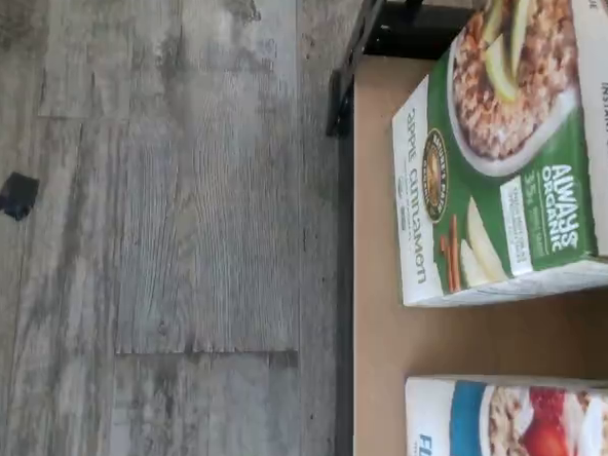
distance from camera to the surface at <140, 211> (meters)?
It's about 0.470 meters away.
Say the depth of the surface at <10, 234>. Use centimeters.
Somewhere near 45.7 centimeters.
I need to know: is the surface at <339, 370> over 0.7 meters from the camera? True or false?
False.
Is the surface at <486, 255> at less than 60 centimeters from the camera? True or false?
True.
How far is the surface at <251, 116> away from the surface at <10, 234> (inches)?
I get 7.8 inches.
